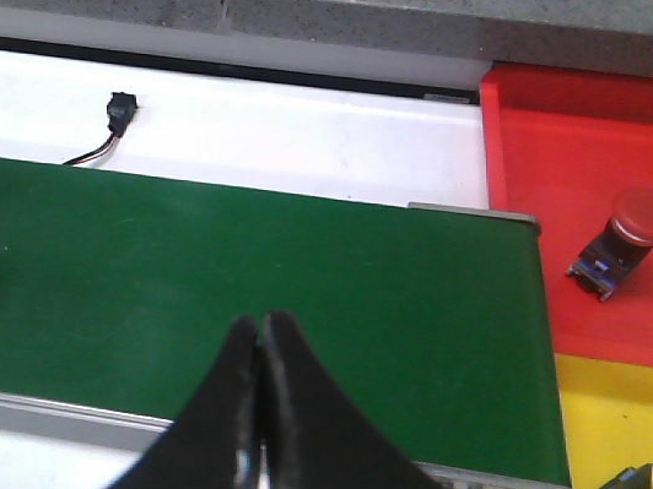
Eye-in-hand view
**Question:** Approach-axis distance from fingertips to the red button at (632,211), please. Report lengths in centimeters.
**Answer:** 23.6cm

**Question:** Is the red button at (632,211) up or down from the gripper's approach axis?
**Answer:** Down

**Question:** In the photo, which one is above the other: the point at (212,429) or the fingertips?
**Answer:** The fingertips

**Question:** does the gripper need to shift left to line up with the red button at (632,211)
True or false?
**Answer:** False

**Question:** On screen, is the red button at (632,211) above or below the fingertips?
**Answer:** Above

